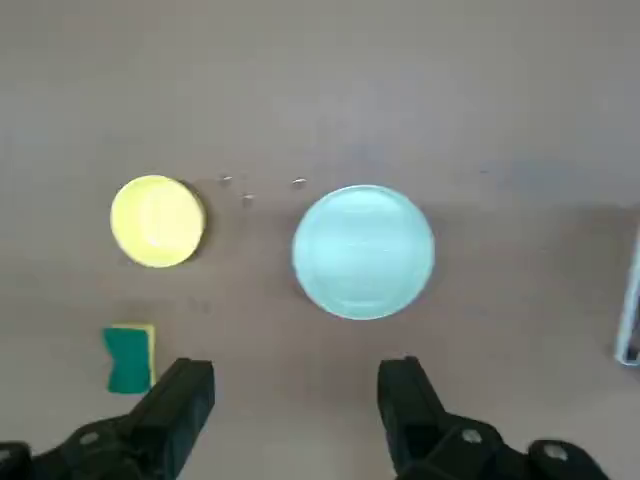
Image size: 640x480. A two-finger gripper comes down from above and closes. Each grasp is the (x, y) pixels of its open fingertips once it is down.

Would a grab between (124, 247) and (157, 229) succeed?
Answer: Yes

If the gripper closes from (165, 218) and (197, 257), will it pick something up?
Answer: Yes

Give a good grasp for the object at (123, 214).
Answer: [[165, 214], [185, 266]]

